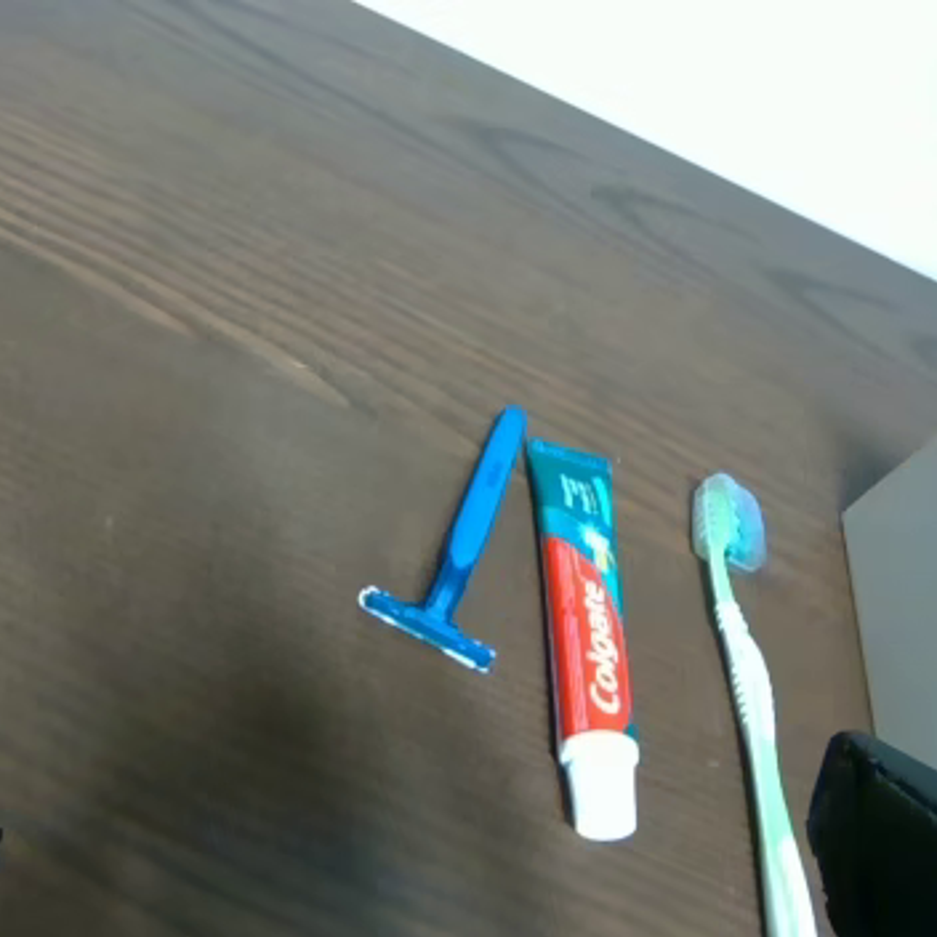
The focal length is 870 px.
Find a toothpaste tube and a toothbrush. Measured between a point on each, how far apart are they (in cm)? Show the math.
Toothpaste tube: at (570, 475), depth ≈ 31.9 cm
Toothbrush: at (730, 544), depth ≈ 32.2 cm
Difference in the image plane ≈ 6.6 cm
Depth difference = 32.2 − 31.9 = 0.3 cm
Distance = √(difference in the image plane² + depth difference²) = √(6.6² + 0.3²) = 6.6 cm
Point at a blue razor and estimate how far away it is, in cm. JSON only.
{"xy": [421, 621], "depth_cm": 26.1}
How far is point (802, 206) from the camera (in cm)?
57.5
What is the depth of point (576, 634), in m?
0.265
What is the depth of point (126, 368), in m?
0.292
